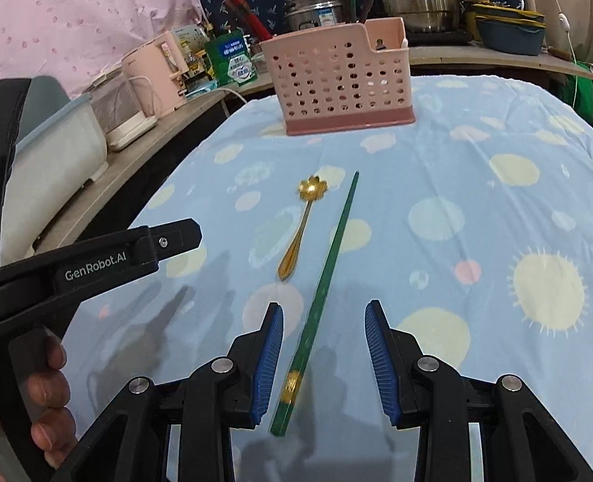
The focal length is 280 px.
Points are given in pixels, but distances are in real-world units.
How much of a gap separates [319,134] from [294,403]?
0.33 m

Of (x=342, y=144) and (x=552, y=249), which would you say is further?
(x=342, y=144)

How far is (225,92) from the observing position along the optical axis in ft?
2.26

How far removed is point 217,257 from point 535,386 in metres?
0.26

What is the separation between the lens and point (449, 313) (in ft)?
0.50

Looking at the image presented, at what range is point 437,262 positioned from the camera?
17.9 cm

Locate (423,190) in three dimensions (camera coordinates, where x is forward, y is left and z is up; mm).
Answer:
(233, -111, 45)

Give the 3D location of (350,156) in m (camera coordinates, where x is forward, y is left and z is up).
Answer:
(0.303, -0.059, 0.094)

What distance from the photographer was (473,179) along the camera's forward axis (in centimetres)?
22.2

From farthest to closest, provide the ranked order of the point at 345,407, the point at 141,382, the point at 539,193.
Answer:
1. the point at 539,193
2. the point at 345,407
3. the point at 141,382

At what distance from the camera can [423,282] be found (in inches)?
6.81

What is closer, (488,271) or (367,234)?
(488,271)

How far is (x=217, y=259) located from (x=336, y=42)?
282 mm

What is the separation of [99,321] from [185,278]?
0.12m

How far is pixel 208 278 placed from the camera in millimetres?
237

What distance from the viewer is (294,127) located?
1.278 ft

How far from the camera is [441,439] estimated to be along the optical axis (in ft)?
0.15

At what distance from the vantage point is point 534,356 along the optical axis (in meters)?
0.11

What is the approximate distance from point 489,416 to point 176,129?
0.65 m

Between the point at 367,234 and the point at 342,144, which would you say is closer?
the point at 367,234

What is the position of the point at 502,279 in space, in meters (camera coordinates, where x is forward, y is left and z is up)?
(0.151, -0.135, -0.026)

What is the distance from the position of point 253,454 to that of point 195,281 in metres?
0.15

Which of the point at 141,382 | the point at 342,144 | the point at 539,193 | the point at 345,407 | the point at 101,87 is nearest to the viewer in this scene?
the point at 141,382
